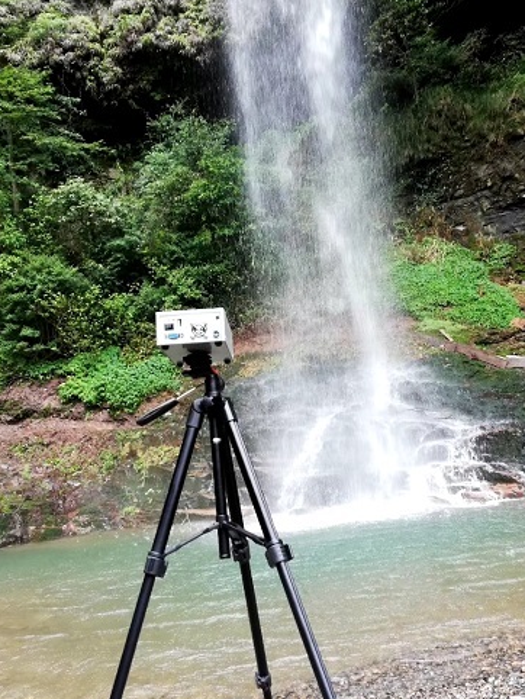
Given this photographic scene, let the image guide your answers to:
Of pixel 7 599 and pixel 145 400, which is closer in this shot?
pixel 7 599

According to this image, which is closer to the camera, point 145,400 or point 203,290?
point 145,400

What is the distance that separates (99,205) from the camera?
13.4 meters

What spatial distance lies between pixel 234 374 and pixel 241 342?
6.53 feet

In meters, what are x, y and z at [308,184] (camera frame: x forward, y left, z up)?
(15.64, -1.22, 4.39)

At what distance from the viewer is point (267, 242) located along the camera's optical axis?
1428cm

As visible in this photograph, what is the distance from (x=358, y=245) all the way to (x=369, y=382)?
5.54 metres

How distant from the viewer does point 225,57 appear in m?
17.2

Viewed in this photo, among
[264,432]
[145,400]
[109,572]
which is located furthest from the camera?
[145,400]

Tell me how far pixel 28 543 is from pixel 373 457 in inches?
194

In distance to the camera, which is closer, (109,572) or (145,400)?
(109,572)

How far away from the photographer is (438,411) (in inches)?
353

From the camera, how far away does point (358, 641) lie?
340 centimetres

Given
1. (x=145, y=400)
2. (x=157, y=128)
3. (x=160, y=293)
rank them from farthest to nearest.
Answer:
(x=157, y=128) → (x=160, y=293) → (x=145, y=400)

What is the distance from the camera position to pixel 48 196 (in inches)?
526

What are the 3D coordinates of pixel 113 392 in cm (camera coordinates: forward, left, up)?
(1104, 283, -82)

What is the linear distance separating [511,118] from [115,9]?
11829 millimetres

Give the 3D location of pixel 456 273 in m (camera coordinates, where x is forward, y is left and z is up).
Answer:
(13.40, -4.44, 1.74)

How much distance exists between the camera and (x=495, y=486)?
7.32 m

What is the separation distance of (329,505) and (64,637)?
4.45 metres

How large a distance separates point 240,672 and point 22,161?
1556 cm

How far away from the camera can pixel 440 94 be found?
16.1 m

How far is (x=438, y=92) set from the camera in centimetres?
1619
